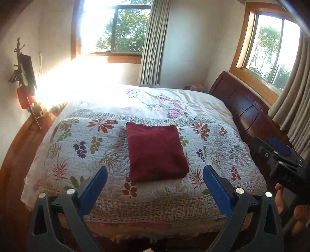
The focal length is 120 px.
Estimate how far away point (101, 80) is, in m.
1.87
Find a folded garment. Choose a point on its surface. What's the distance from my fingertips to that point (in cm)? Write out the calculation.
Where the fingertips would meet: at (154, 163), depth: about 13.1 cm
Folded garment: at (155, 152), depth: about 46.8 cm
Ahead = object depth - fingertip depth = 46.8 - 13.1 = 33.7 cm
Right of the fingertips: about 0.3 cm
Down from the fingertips: about 4.4 cm
Total distance = sqrt(ahead^2 + right^2 + down^2) = sqrt(33.7^2 + 0.3^2 + 4.4^2) = 34.0 cm
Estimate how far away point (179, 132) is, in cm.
66.7
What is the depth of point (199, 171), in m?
0.52
